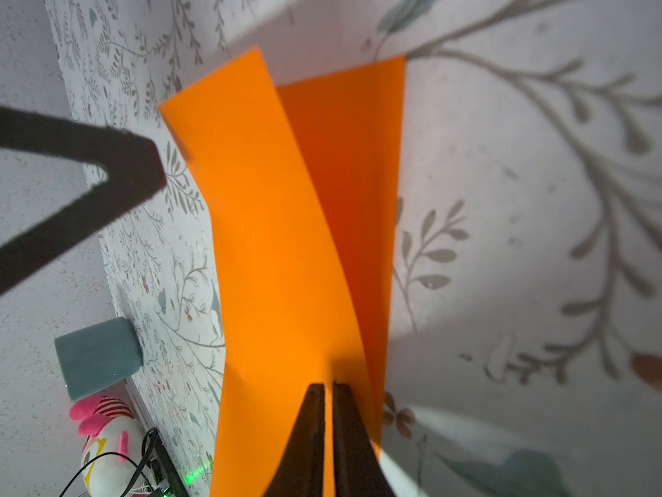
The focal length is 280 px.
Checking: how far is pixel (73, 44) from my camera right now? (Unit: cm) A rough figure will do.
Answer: 27cm.
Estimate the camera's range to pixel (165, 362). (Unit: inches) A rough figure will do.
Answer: 11in.
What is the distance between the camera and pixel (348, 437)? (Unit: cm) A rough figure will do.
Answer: 7cm.
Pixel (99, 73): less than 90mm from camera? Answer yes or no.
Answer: No.
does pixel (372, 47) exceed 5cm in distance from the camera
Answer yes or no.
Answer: Yes.
